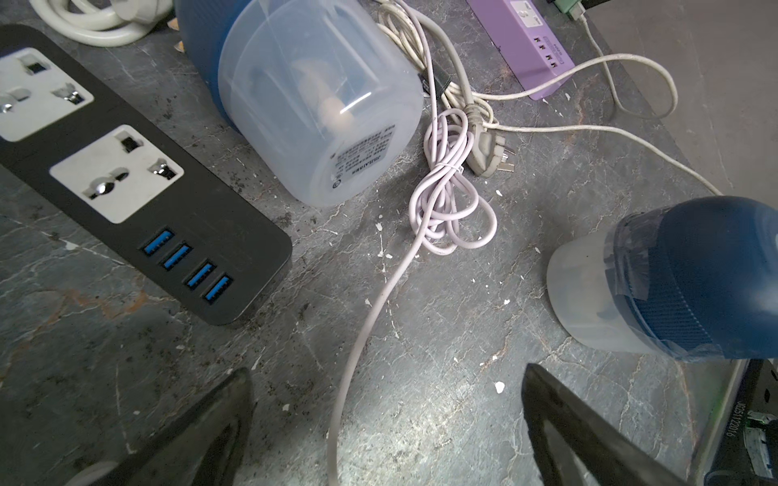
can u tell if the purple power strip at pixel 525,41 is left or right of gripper right
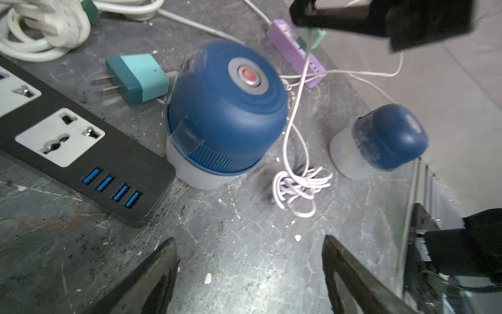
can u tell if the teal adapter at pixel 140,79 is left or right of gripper left
